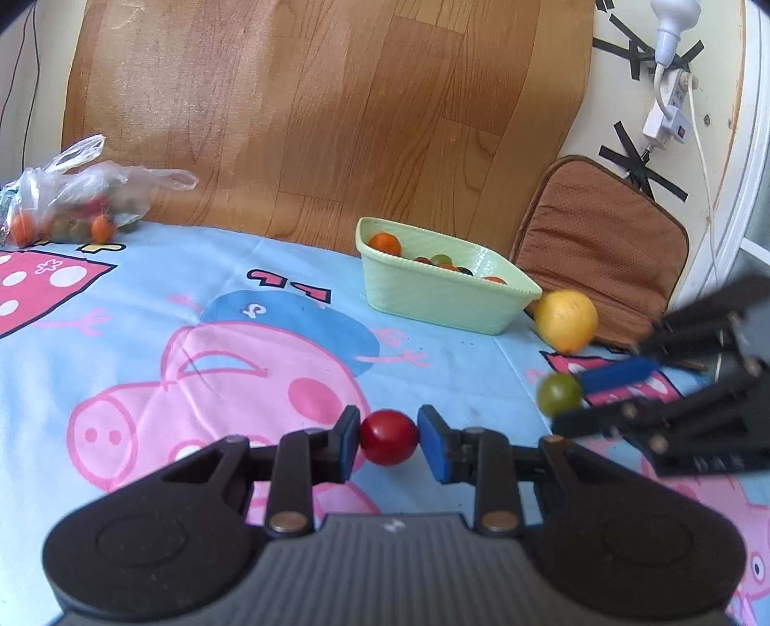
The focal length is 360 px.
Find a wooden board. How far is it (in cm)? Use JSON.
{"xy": [311, 116], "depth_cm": 37.5}
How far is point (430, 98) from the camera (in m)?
0.37
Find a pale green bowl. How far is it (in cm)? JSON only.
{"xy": [404, 288], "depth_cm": 28.4}
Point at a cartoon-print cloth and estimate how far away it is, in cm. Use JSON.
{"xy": [156, 346], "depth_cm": 18.4}
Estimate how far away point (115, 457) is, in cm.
11.6
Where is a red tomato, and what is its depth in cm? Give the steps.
Position in the image: (389, 433)
Edge pixels: (389, 409), (389, 465)
Apparent size = 465 − 409 = 56 px
Physical size ≈ 2.3 cm
Distance from the camera = focal length × physical size ÷ apparent size = 360 × 2.3 ÷ 56 = 14.8 cm
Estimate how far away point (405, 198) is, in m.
0.45
